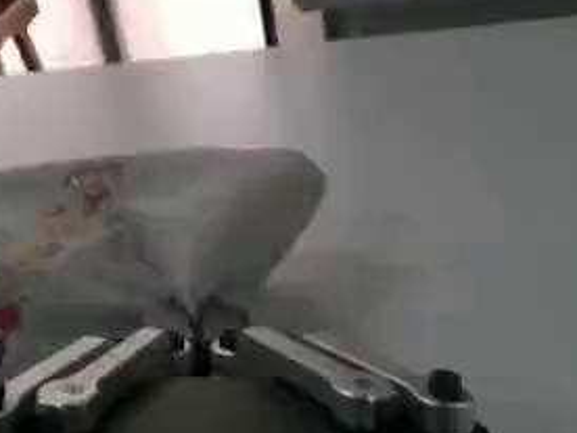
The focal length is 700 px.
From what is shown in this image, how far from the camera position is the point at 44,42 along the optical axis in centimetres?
199.6

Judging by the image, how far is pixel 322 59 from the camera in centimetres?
55.7

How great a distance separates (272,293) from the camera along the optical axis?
0.283 meters

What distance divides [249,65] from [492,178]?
0.937ft

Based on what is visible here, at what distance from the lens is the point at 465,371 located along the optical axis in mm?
232

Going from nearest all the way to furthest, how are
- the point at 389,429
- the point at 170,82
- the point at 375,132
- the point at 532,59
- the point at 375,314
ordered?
the point at 389,429
the point at 375,314
the point at 375,132
the point at 532,59
the point at 170,82

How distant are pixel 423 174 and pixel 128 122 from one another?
0.234 metres

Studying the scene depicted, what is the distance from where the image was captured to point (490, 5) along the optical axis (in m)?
1.382

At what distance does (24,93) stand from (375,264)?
0.452 meters

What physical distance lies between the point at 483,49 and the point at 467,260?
0.272 m

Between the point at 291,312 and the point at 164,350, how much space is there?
0.107 metres

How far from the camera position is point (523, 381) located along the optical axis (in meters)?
0.224

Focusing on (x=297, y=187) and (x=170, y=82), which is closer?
(x=297, y=187)

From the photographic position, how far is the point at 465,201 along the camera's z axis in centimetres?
32.5

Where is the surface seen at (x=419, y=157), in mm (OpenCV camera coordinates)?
(66, -31, 371)

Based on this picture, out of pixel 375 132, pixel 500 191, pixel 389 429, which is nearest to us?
pixel 389 429

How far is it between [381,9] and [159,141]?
1072 millimetres

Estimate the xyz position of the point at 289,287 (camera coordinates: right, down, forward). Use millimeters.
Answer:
(-1, 28, 284)

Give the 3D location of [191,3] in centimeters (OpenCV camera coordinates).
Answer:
(-25.7, -56.4, 179.1)

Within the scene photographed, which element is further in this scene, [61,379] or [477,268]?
[477,268]

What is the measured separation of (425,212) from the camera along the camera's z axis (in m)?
0.323

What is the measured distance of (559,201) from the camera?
31.4cm
